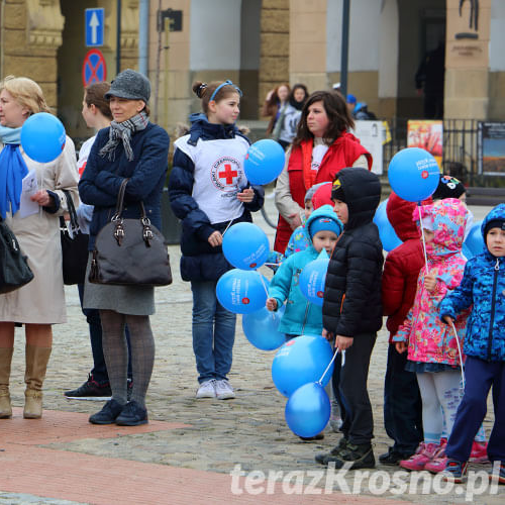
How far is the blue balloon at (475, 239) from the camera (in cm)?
1281.0
